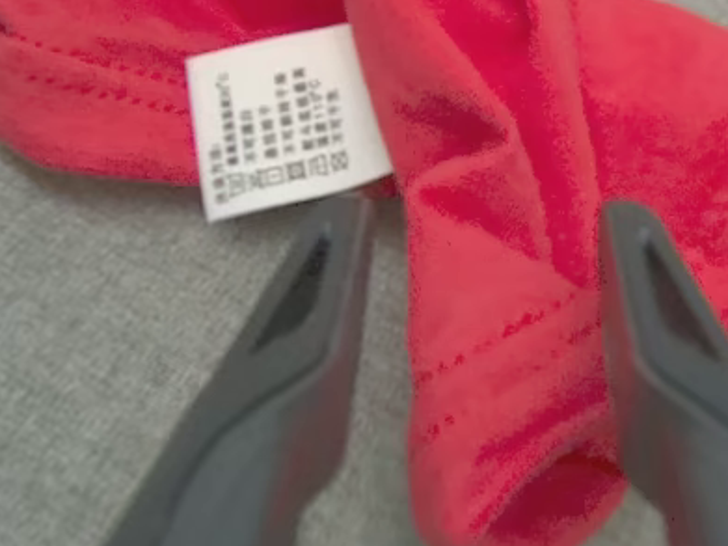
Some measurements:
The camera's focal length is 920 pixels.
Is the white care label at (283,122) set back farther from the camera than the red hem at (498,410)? Yep
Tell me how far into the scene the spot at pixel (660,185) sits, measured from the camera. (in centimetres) 13.5
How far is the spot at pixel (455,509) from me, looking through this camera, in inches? 4.3
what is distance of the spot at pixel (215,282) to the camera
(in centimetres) 13.8
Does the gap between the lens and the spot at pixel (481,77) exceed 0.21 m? Nope
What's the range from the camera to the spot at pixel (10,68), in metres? 0.143
